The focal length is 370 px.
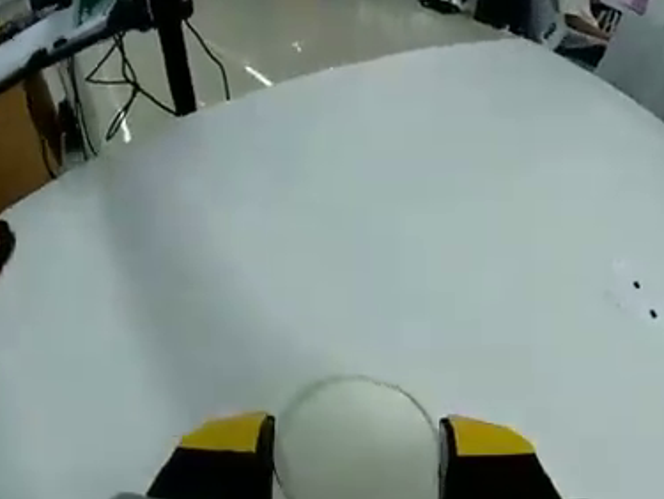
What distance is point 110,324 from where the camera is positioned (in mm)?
240

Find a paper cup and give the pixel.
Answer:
(353, 448)

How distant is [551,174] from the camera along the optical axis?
0.364 meters

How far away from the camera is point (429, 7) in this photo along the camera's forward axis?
3494mm

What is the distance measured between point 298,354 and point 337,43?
111.17 inches

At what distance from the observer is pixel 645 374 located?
0.209 meters

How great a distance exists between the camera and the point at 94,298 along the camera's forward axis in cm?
25.4

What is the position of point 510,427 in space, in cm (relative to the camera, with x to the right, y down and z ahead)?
(11.2, 11.5, 19.8)

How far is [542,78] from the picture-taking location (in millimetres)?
560

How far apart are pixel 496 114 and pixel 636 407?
39.7 centimetres

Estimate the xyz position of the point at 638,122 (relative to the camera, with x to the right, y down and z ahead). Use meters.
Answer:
(0.584, -0.241, 0.502)

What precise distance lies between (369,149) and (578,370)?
287mm

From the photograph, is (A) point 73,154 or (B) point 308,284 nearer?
(B) point 308,284

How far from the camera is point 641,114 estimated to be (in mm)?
535

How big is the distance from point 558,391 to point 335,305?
0.172 metres

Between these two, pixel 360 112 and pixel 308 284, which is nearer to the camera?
pixel 308 284

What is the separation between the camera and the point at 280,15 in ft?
10.128
